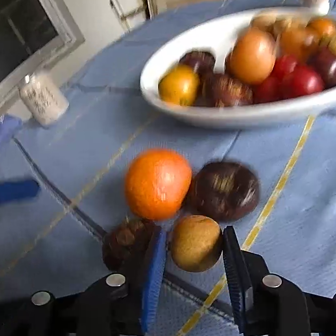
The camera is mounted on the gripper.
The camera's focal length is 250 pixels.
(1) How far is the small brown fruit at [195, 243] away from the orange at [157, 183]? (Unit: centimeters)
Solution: Roughly 4.6 centimetres
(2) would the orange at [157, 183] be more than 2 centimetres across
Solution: Yep
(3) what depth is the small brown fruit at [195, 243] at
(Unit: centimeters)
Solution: Roughly 11.4 centimetres
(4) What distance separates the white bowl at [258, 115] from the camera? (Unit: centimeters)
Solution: Roughly 15.8 centimetres
